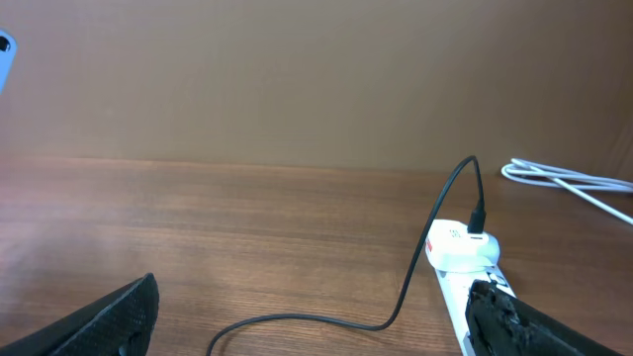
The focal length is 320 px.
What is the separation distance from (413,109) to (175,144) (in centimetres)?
47.3

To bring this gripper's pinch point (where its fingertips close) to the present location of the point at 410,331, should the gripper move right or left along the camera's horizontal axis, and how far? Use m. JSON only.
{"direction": "right", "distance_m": 0.092}

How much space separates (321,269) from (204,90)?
411mm

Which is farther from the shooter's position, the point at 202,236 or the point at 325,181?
the point at 325,181

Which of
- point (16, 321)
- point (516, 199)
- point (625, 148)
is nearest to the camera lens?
point (16, 321)

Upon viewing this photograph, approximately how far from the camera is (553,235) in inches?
17.45

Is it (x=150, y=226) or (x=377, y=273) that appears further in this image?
(x=150, y=226)

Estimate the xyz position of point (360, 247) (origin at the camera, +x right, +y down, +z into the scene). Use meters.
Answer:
(0.061, 0.091, 0.414)

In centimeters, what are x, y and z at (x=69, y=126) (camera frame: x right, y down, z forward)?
(-50.0, -10.5, 65.3)

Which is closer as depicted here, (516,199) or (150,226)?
(150,226)

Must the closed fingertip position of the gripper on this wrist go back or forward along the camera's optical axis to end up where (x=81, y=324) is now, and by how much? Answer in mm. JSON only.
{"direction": "back", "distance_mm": 30}

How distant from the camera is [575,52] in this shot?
20.61 inches

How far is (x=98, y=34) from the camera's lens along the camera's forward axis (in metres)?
0.567

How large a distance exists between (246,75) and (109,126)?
311 mm

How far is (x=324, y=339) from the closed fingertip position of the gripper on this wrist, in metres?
0.226

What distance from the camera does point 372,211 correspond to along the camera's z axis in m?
0.497

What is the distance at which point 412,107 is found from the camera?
58.4 cm

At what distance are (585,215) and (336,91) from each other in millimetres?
445

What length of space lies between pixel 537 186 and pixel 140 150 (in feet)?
2.547

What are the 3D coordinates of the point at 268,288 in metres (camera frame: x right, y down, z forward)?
(-0.049, 0.120, 0.347)

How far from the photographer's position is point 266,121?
0.616 meters

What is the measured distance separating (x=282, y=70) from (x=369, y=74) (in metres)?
0.154

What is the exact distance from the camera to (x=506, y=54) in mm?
533

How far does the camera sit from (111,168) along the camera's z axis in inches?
24.89

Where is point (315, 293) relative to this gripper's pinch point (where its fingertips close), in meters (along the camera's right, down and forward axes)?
(0.002, 0.089, 0.247)

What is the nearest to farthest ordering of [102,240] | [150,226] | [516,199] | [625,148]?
1. [102,240]
2. [150,226]
3. [516,199]
4. [625,148]

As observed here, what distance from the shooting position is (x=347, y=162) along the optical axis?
2.106 feet
